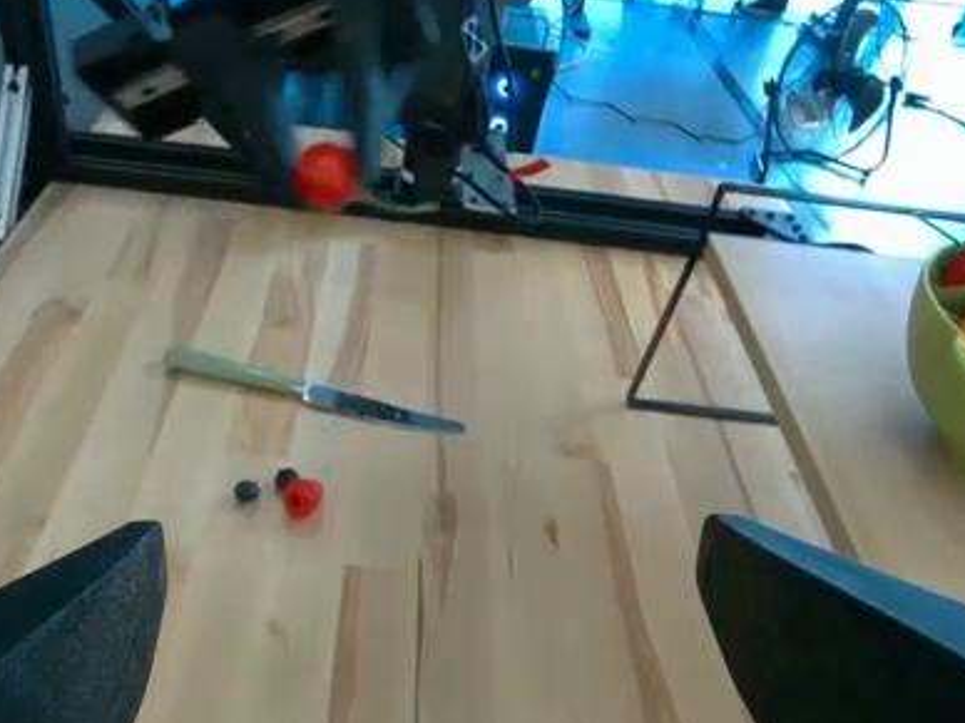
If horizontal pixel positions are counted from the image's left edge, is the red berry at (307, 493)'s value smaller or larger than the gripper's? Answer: smaller
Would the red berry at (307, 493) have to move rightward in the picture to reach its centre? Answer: yes
